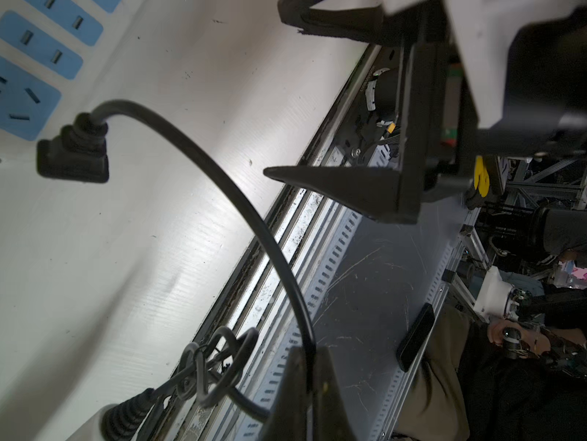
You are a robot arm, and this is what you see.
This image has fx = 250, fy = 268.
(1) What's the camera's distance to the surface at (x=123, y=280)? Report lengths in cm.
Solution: 22.2cm
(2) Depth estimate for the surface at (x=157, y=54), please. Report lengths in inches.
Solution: 8.1in
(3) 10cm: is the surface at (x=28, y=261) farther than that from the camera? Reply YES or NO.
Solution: YES
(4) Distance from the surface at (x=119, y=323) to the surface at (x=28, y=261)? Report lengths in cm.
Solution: 7.8cm
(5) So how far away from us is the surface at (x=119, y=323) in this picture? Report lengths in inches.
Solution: 9.0in
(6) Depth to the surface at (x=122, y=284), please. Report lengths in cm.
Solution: 22.2cm
